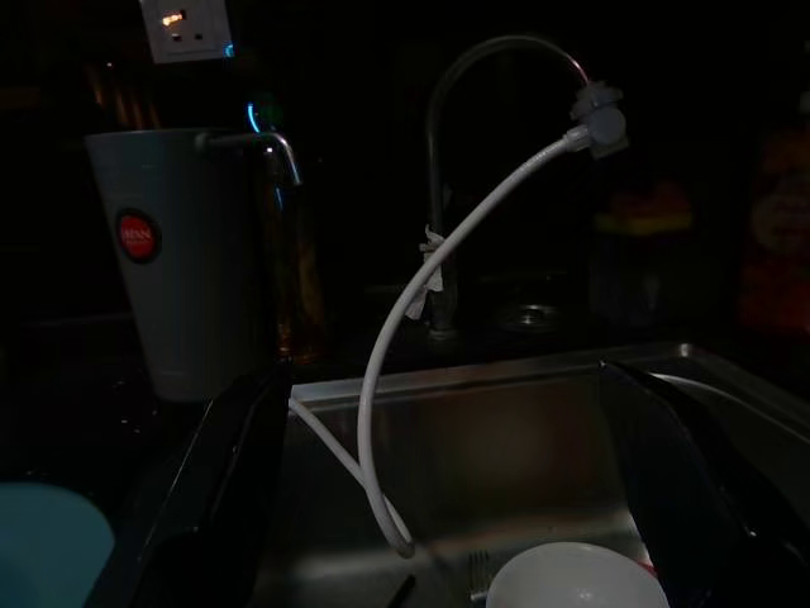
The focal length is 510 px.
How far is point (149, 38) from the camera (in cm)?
50.6
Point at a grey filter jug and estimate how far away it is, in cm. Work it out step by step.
Pixel: (175, 199)
Edges: (123, 274), (254, 238)
Size in pixels = √((254 − 123)² + (274 − 238)²) = 136 px
Physical size ≈ 11.4 cm
Depth = focal length × physical size / size in pixels = 510 × 11.4 / 136 = 42.8 cm
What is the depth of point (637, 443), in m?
0.09
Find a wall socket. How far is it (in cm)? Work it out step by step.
Pixel: (190, 31)
Edges: (146, 32), (228, 25)
Size in pixels = √((228 − 146)² + (32 − 25)²) = 82 px
Physical size ≈ 8.0 cm
Depth = focal length × physical size / size in pixels = 510 × 8.0 / 82 = 49.8 cm
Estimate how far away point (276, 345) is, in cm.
52.9
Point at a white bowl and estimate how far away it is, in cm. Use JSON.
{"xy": [554, 575], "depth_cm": 47.7}
